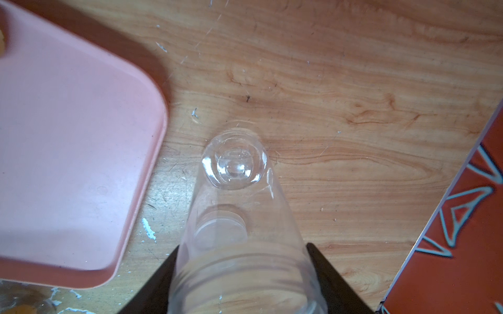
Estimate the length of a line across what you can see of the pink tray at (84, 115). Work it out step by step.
True size ~ 22.1 cm
Edges: (83, 39), (83, 288)
Size in pixels = 288 - 39 = 249 px
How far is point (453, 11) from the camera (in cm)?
15.3
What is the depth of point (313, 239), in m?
0.231
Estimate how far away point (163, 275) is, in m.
0.071
